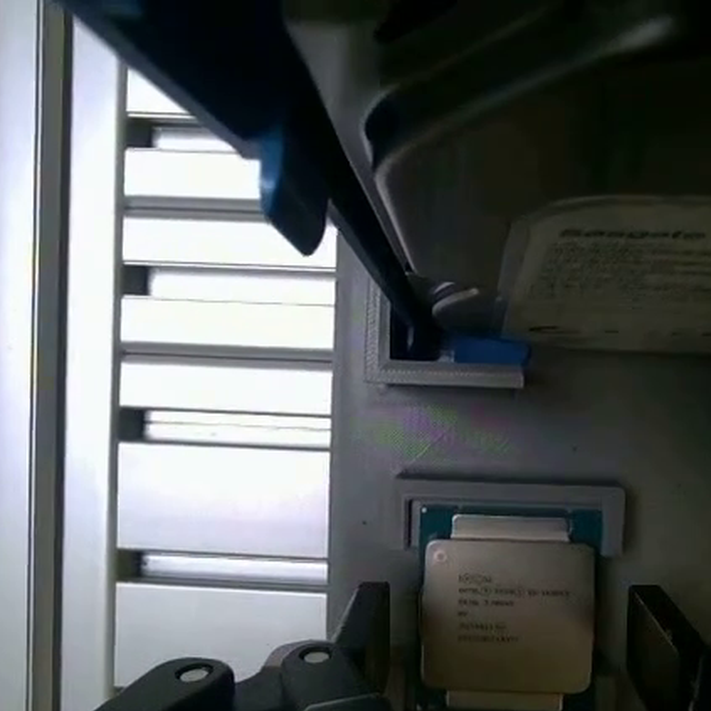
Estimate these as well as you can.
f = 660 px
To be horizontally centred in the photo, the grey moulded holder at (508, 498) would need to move left.
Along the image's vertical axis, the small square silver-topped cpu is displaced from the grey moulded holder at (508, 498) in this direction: down.
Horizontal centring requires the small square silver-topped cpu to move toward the left.
